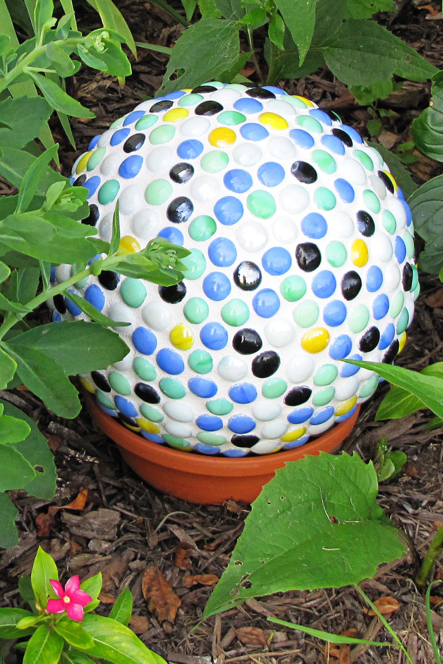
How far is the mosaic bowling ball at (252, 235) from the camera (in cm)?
101.5
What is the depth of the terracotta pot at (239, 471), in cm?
109.3
